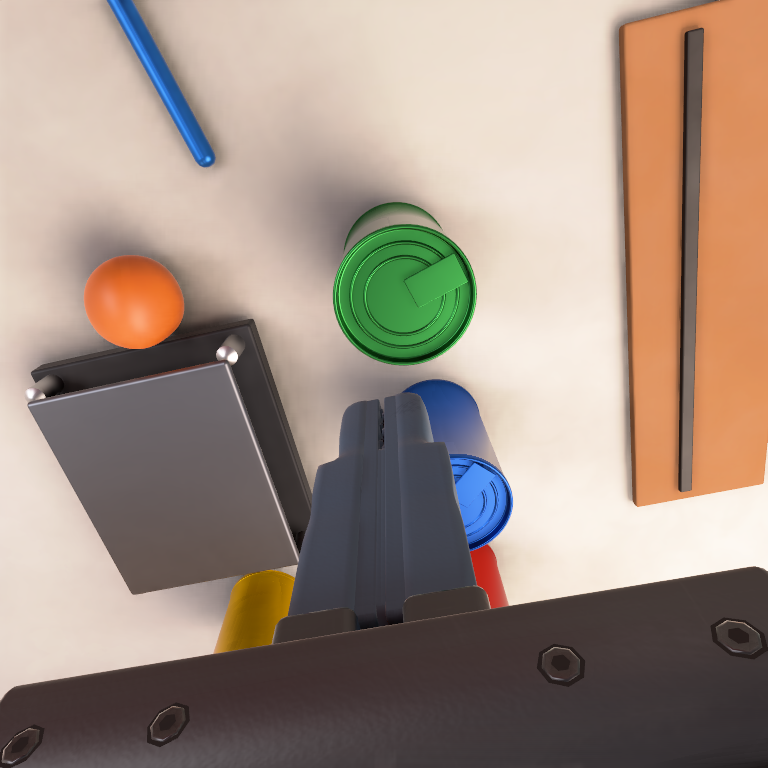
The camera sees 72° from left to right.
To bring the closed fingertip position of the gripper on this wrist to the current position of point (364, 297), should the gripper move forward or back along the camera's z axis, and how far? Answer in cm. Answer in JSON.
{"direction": "forward", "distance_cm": 7.6}

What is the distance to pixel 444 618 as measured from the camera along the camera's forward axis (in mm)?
64

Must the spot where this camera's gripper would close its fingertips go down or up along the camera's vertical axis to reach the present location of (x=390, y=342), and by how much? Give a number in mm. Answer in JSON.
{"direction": "up", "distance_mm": 35}

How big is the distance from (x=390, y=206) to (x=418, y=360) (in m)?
0.099

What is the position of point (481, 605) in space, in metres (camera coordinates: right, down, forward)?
(0.014, 0.031, 0.074)

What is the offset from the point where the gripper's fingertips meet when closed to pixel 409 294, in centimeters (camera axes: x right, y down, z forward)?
(0.9, -5.5, 7.7)

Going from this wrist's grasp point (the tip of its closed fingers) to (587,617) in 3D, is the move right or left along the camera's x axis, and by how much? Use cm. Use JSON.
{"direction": "right", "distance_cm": 2.0}

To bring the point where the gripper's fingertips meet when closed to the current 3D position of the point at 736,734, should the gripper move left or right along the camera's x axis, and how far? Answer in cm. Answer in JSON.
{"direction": "right", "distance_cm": 2.8}

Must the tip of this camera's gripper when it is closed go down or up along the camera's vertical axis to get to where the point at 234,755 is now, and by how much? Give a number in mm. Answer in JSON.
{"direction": "down", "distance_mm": 22}

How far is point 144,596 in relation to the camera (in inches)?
16.43

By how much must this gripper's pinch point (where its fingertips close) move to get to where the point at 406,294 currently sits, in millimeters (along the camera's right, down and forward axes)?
(7, -55, 77)

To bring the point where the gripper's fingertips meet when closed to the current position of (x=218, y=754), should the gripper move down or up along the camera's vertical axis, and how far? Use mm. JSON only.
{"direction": "down", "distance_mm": 22}

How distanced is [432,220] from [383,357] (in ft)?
0.275

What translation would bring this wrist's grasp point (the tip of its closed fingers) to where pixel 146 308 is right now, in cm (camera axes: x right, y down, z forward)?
(-12.6, -5.5, 12.4)

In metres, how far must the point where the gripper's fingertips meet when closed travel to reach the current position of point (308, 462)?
0.227

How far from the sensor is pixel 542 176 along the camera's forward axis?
11.66 inches

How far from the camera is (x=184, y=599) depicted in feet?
1.376

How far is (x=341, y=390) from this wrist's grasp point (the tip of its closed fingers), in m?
0.198

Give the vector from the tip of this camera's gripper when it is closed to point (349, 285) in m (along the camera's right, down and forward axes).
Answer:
(-0.017, -0.058, 0.075)

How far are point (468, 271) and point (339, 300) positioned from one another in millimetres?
56
